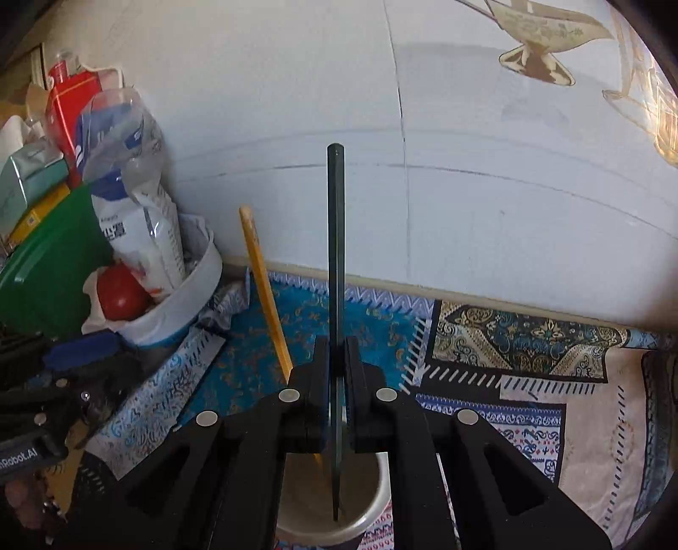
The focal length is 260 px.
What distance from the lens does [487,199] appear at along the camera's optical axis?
170mm

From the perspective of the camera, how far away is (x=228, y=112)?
0.20 meters

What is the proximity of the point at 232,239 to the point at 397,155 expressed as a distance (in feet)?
0.82

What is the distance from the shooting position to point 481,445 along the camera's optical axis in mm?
53

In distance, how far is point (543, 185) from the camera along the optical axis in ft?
0.45

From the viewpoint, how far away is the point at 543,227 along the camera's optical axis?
158 mm

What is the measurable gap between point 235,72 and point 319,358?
0.24 metres

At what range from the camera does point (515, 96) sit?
10.6 centimetres

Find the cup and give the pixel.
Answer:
(373, 514)

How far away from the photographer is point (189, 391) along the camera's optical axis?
0.872ft

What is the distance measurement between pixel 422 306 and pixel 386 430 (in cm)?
18.5

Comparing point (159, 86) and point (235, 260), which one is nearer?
point (159, 86)

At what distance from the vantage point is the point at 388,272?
26.9 centimetres

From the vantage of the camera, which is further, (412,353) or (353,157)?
(412,353)

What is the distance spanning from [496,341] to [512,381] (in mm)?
51

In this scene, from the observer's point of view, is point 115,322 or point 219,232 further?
point 219,232

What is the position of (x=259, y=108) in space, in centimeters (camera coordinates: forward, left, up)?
(18.9, 6.3, 15.1)

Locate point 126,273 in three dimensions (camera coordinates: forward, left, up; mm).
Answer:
(243, 246, 7)
